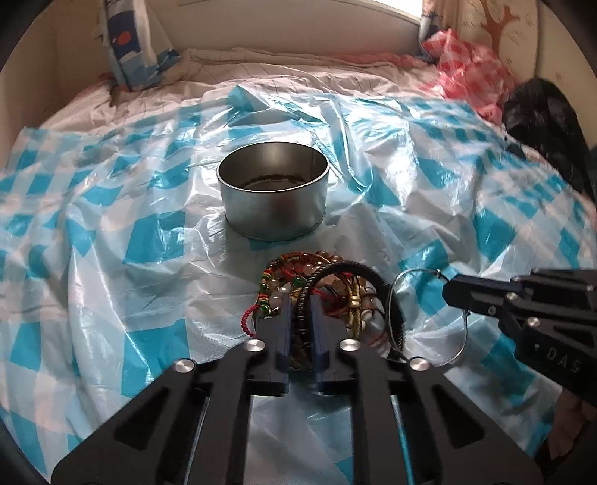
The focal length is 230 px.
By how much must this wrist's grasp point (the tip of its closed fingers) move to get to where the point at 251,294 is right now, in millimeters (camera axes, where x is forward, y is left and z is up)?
(25, 31, -1)

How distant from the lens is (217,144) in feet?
1.012

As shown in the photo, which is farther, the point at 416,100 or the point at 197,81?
the point at 197,81

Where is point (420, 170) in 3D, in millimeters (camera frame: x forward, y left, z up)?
(239, -148, 87)

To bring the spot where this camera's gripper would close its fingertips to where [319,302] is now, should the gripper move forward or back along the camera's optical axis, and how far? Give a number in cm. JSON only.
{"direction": "back", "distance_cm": 2.0}

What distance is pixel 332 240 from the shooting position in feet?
0.608

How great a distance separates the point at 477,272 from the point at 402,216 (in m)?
0.097

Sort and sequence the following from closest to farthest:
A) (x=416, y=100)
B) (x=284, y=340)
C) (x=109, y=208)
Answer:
(x=284, y=340), (x=109, y=208), (x=416, y=100)

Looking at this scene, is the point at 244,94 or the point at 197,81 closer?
the point at 244,94

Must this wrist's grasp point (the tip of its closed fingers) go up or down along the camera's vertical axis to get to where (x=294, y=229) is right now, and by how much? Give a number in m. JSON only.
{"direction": "up", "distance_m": 0.046}

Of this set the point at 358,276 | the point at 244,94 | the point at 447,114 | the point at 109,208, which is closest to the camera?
the point at 358,276

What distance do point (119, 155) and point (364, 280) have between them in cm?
44.4

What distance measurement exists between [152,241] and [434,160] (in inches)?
13.28

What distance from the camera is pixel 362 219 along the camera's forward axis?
0.607ft

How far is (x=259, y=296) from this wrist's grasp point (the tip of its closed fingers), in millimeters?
25

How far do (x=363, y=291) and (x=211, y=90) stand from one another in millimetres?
601

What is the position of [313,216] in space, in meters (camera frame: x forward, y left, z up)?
(0.192, -0.014, 0.023)

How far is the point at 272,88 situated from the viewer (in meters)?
0.483

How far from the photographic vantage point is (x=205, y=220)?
0.650 ft

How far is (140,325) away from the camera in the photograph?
0.127 meters

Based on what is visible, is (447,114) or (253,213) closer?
(253,213)

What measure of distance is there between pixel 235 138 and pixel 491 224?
0.366 metres

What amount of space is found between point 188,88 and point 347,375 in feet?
2.674

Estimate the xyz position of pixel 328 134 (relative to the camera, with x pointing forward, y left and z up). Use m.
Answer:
(0.323, -0.048, 0.167)

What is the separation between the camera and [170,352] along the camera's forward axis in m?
0.117

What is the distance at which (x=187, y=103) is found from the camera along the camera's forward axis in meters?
0.453

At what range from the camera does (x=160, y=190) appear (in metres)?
0.218
